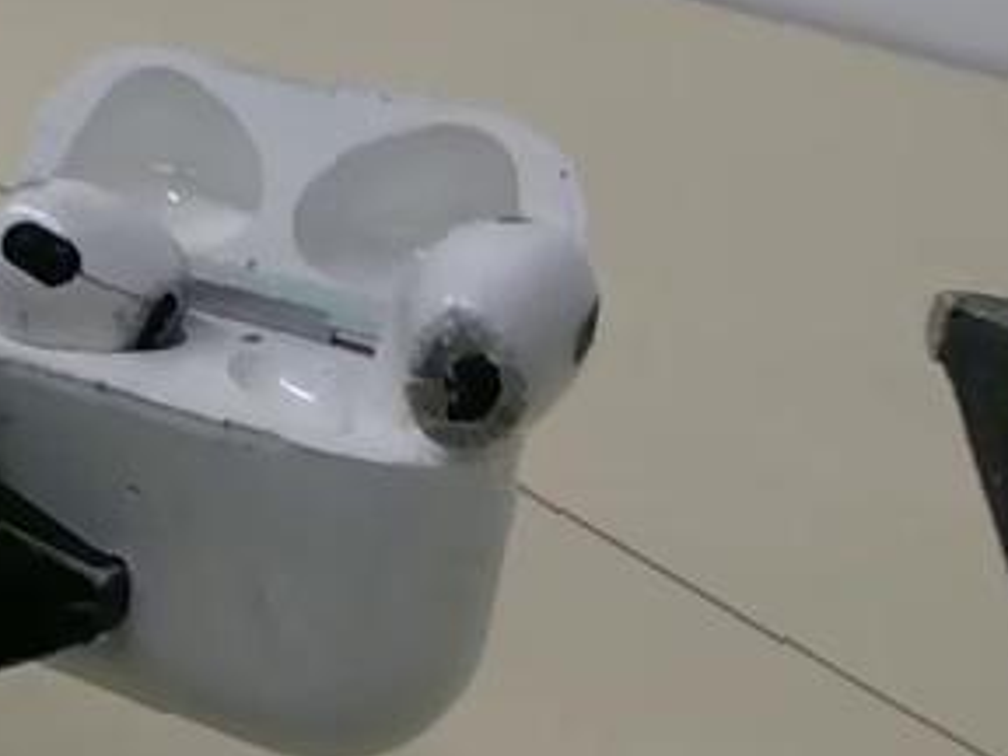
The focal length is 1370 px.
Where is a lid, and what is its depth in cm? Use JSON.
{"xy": [302, 194], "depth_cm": 12.2}
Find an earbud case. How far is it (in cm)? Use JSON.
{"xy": [316, 551], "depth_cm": 10.7}
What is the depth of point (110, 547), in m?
0.114
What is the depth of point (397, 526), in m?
0.106
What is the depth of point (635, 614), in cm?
30.1
